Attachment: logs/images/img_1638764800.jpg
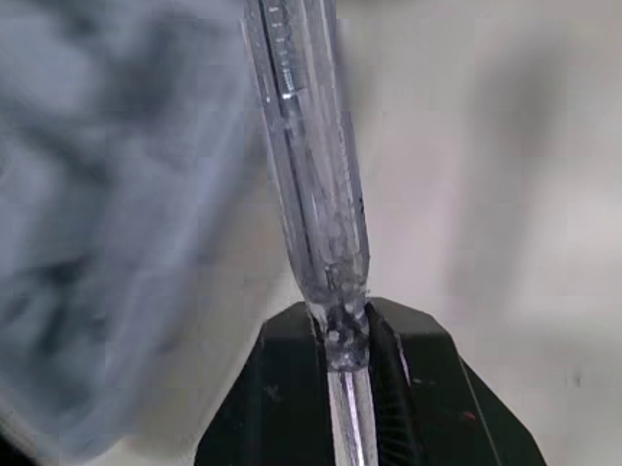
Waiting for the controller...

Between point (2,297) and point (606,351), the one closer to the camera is point (606,351).
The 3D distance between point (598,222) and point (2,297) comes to 151 mm.
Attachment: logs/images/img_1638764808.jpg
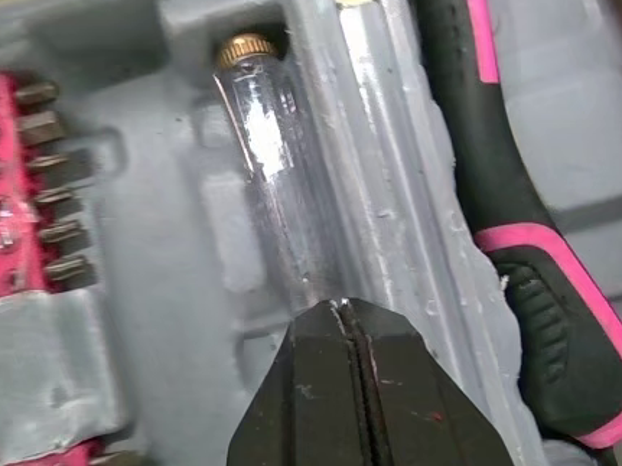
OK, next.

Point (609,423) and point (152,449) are 87 mm apart.
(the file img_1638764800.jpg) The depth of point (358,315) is 91 mm.
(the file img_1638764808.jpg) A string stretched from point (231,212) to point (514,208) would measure 55 mm.
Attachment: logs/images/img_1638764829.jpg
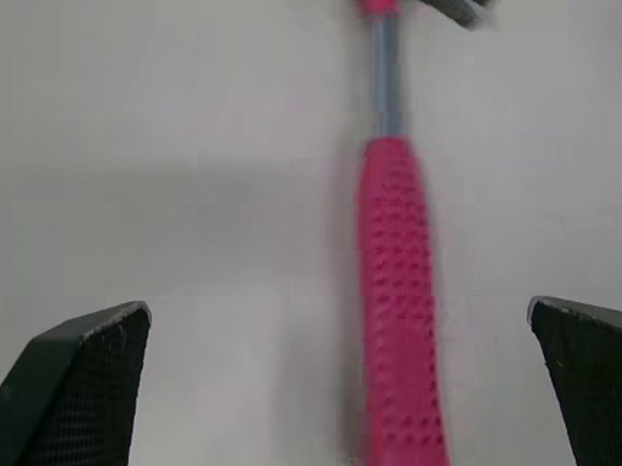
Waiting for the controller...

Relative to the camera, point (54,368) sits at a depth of 65 mm.
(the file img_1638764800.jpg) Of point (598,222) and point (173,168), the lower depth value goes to point (598,222).
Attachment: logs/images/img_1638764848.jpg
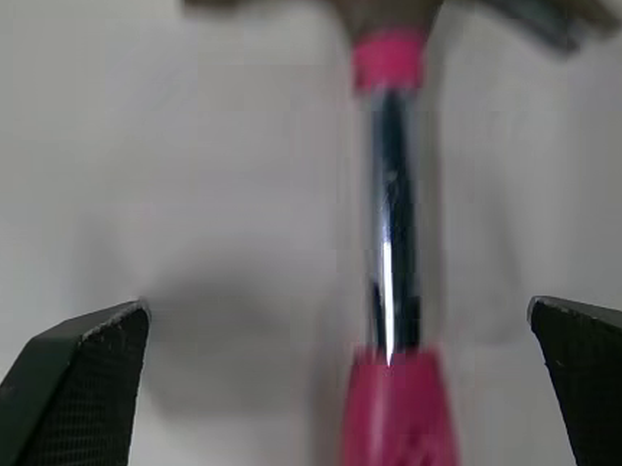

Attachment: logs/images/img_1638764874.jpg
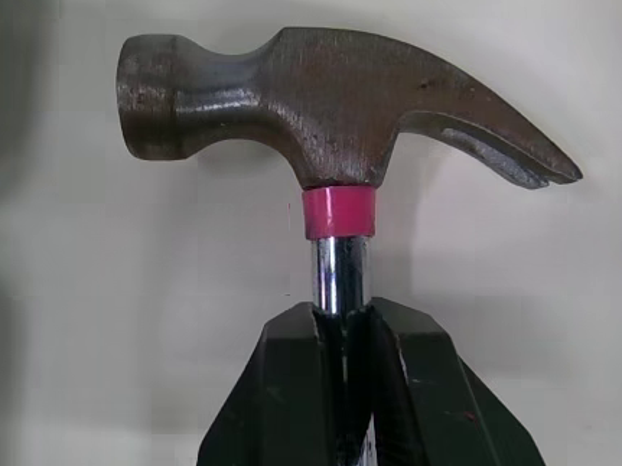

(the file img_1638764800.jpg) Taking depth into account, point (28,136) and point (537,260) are 123 mm apart.
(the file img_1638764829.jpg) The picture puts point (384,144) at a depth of 175 mm.
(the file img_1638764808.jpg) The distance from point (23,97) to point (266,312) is 67 mm.
